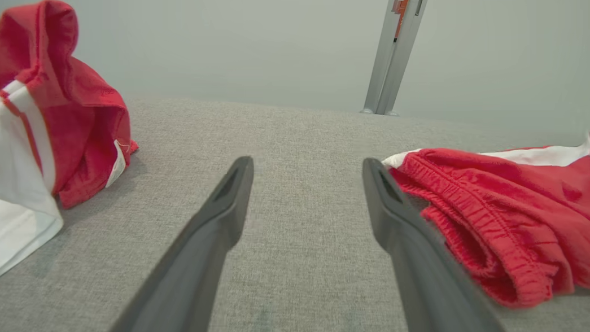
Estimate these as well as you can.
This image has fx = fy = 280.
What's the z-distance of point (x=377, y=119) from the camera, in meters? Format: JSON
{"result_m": 0.370}

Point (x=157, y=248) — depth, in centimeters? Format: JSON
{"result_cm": 18.6}

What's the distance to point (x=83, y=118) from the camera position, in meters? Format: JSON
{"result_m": 0.211}

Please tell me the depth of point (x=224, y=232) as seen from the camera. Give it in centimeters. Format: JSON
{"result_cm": 8.0}

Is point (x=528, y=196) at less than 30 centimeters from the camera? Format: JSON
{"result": true}

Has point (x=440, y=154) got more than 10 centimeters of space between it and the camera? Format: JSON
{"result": true}

